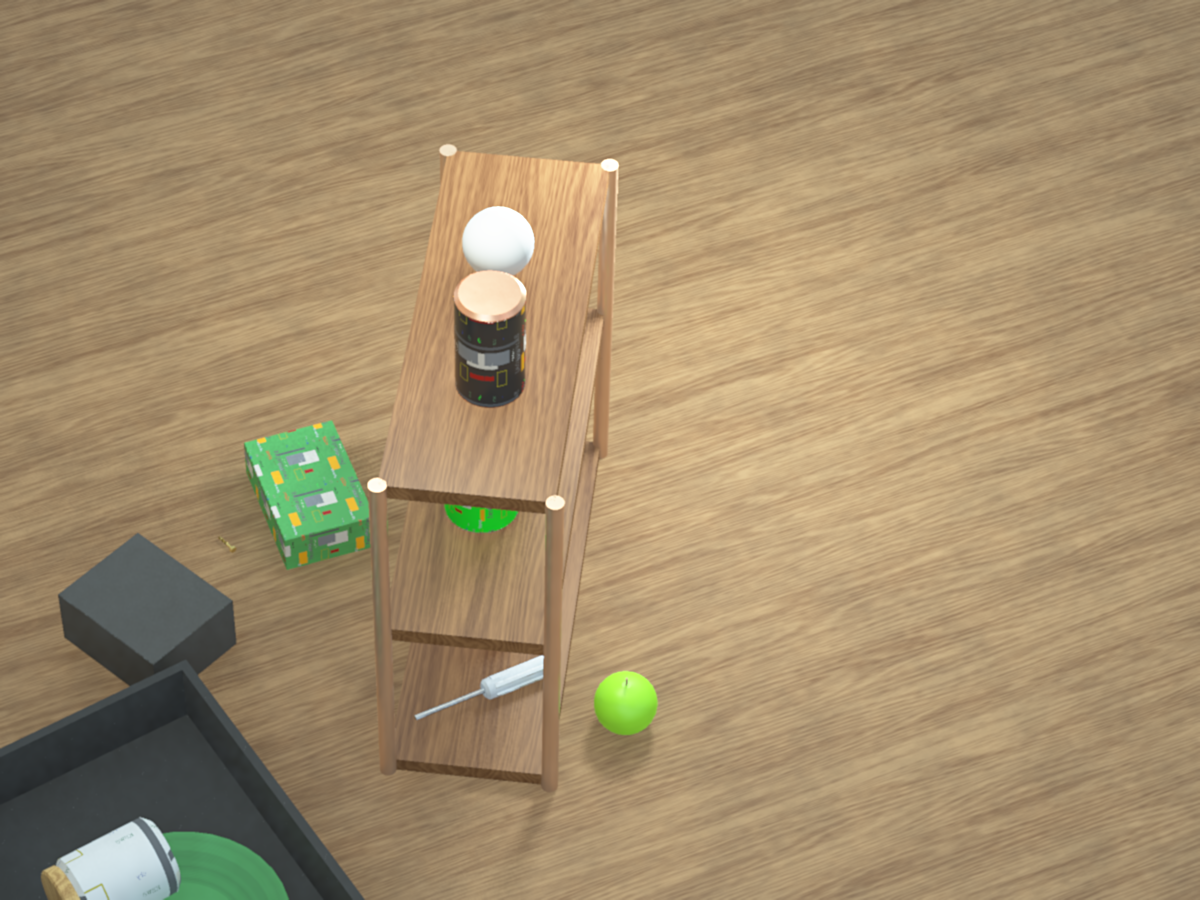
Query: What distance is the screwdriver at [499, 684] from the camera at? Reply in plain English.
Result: Close to 3.38 meters.
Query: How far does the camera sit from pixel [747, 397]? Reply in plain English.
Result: Its depth is about 3.71 meters.
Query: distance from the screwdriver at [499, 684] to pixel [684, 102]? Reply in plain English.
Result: Looks like 0.96 meters.
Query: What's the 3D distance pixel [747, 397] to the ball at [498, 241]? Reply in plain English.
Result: About 0.62 meters, straight-line.
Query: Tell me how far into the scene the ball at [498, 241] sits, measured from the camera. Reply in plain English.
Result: Around 3.17 meters.
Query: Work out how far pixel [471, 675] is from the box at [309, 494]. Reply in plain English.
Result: Around 0.28 meters, point to point.
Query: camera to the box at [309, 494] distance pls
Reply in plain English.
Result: 3.53 meters.
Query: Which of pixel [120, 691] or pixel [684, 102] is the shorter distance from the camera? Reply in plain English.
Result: That would be pixel [120, 691].
